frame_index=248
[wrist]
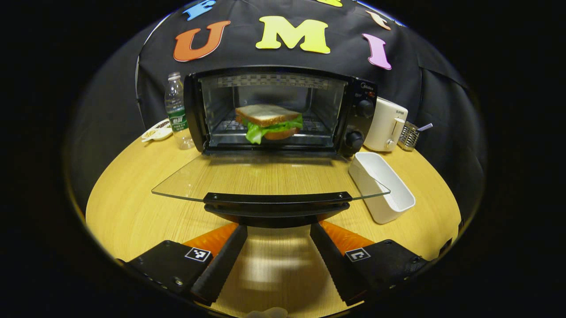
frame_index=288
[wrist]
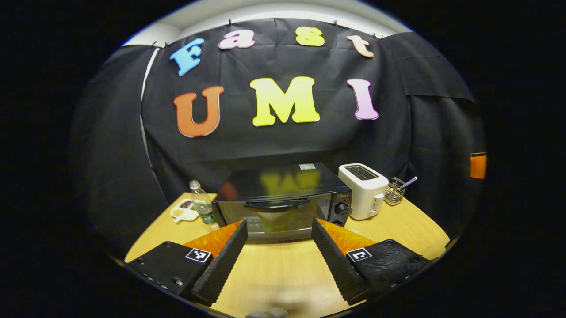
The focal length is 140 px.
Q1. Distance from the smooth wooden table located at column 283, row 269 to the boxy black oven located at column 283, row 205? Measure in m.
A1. 0.202 m.

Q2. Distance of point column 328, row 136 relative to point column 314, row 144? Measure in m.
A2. 0.088 m.

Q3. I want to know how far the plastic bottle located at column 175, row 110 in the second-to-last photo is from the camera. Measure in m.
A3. 0.225 m.

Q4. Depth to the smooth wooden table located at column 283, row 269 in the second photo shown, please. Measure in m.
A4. 0.249 m.

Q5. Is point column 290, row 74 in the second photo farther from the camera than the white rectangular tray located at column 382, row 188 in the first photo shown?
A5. Yes.

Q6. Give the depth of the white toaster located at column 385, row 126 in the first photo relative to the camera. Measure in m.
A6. 0.265 m.

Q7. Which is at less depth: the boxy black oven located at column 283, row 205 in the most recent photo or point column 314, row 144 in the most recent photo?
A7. The boxy black oven located at column 283, row 205 in the most recent photo.

